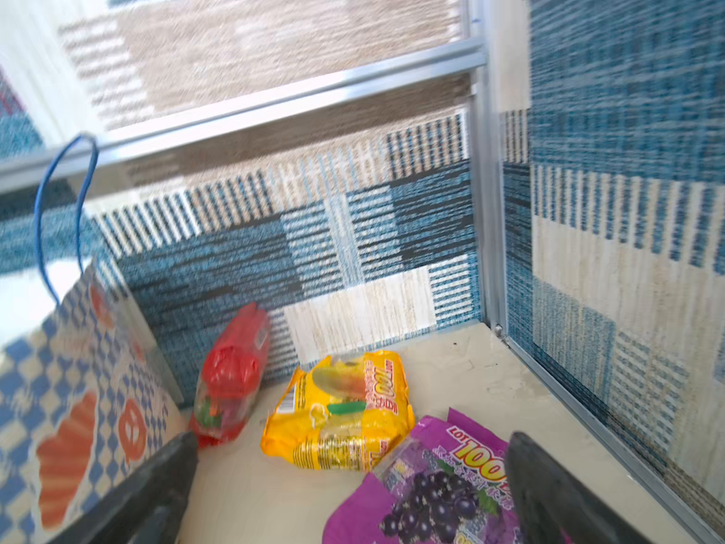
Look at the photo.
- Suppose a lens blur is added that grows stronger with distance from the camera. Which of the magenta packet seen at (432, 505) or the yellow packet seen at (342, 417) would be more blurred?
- The yellow packet.
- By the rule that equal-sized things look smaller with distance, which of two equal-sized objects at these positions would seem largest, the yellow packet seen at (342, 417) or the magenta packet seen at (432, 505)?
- The magenta packet.
